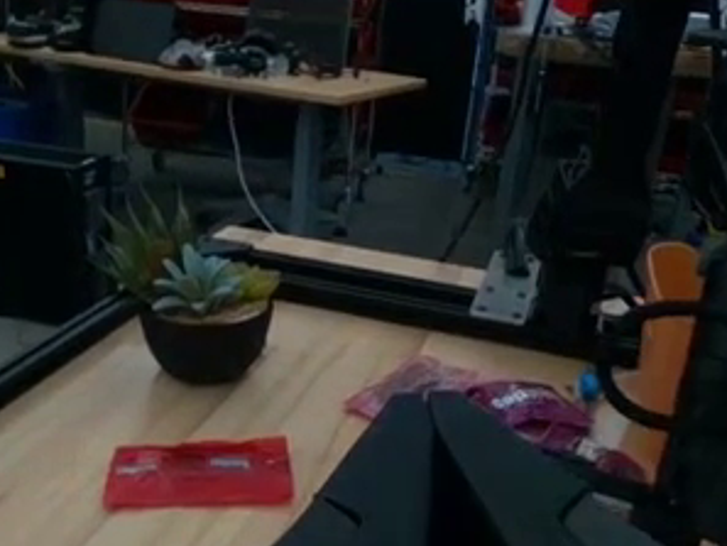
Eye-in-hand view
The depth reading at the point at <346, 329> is 27.8 in.
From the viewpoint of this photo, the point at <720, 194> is 13.6 in away.
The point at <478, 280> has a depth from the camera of 32.0 in.
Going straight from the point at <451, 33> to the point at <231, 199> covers 49.9 in.
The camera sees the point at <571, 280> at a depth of 26.8 in.
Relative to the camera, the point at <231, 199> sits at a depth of 136.7 in.
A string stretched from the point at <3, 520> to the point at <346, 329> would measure 13.5 in.
